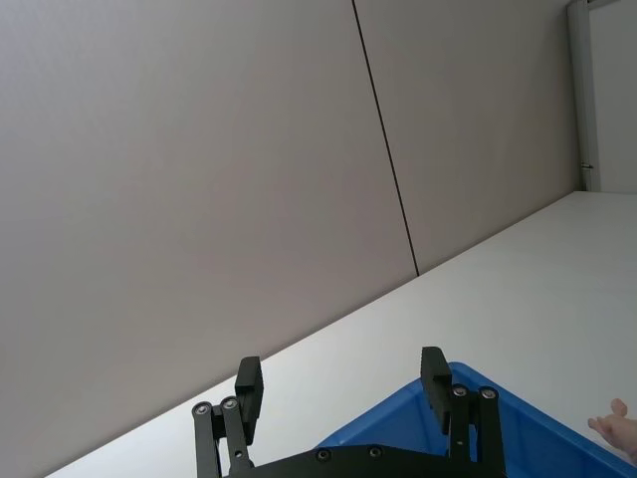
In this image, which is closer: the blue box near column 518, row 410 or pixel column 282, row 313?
the blue box near column 518, row 410
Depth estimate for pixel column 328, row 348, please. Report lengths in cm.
53.1 cm
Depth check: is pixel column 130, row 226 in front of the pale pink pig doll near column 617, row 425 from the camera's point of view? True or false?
false
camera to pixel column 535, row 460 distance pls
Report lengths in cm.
27.8 cm
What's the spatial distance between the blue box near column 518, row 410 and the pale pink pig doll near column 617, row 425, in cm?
7.1 cm
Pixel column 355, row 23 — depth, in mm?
543 mm
